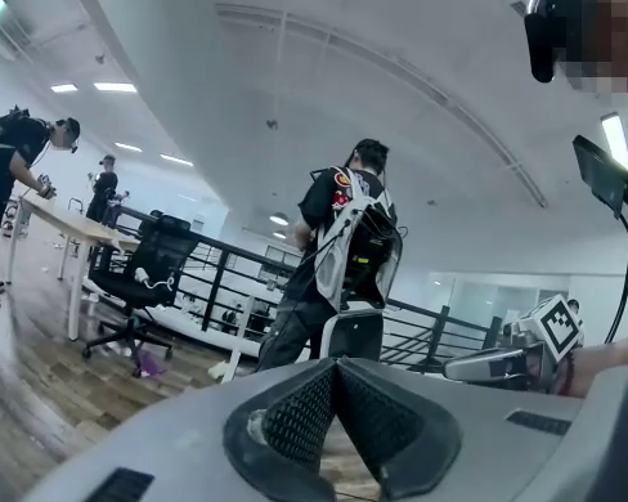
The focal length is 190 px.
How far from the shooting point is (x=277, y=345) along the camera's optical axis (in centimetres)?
76.9

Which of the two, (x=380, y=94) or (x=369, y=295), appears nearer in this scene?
(x=369, y=295)

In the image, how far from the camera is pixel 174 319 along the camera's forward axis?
169.7 cm

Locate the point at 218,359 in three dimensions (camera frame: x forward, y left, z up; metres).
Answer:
(1.516, 0.877, -0.960)

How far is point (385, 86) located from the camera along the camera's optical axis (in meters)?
1.975

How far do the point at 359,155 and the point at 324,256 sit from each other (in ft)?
2.046

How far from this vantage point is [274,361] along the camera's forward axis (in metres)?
0.768

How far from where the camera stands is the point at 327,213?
802mm

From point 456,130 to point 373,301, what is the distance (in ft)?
9.300

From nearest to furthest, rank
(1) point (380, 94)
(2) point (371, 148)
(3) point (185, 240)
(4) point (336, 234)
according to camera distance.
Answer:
(4) point (336, 234) → (2) point (371, 148) → (3) point (185, 240) → (1) point (380, 94)

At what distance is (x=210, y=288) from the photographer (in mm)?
1835

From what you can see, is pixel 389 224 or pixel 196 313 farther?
pixel 196 313

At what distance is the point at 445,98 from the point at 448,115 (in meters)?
0.248

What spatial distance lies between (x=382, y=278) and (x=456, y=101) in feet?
8.459

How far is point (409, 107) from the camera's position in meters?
2.099

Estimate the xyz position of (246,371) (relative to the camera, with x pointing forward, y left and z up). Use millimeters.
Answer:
(1487, 607, -1039)

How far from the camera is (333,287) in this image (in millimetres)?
676

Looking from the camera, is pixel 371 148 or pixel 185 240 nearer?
pixel 371 148

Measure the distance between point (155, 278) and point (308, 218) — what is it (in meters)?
1.341

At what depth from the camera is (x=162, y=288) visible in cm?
122.2

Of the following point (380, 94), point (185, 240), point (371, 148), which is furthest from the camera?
point (380, 94)

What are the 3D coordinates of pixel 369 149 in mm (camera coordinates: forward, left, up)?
(951, -288, 542)

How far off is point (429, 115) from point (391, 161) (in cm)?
105.2
